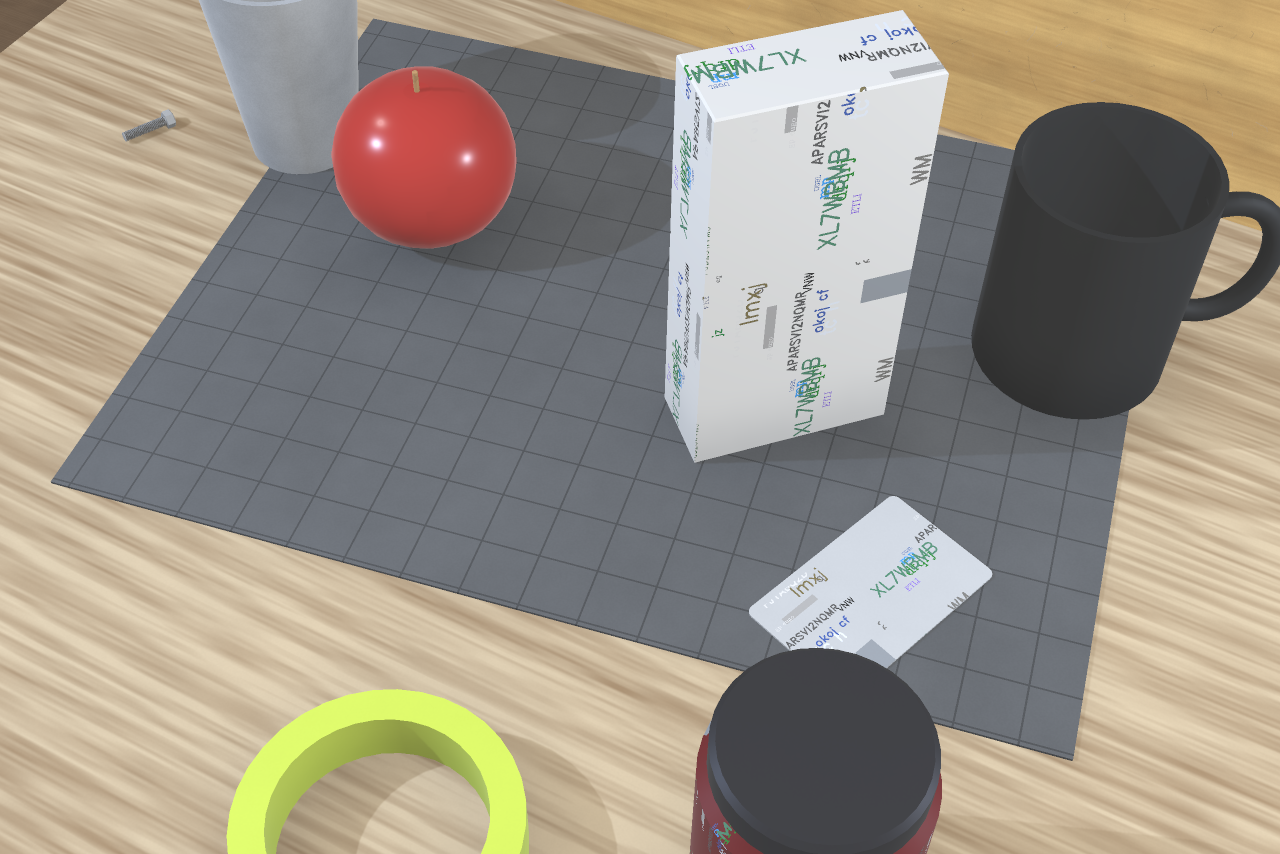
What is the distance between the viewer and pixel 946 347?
2.398 ft

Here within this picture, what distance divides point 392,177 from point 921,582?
284 mm

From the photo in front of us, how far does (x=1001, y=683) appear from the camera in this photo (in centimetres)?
62.0

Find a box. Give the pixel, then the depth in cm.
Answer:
(795,227), 59.9 cm

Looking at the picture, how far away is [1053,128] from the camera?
2.230 ft

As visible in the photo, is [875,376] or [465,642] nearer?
[465,642]

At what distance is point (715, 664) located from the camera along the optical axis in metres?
0.625

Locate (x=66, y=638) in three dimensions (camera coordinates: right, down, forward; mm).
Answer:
(-219, 81, 629)

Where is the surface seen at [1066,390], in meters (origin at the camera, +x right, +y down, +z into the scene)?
(0.179, -0.015, 0.692)

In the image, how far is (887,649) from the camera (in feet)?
2.060

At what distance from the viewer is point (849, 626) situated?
24.97 inches

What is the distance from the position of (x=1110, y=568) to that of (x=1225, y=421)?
100 millimetres

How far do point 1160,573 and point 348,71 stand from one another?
1.398 ft

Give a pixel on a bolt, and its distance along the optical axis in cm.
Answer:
[151, 125], 81.7 cm

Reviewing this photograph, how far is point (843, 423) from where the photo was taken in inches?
27.54

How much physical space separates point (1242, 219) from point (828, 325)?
1.956 feet

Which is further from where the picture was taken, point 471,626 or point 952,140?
point 952,140

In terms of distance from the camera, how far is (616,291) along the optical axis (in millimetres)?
751

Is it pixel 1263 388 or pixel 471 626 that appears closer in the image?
pixel 471 626
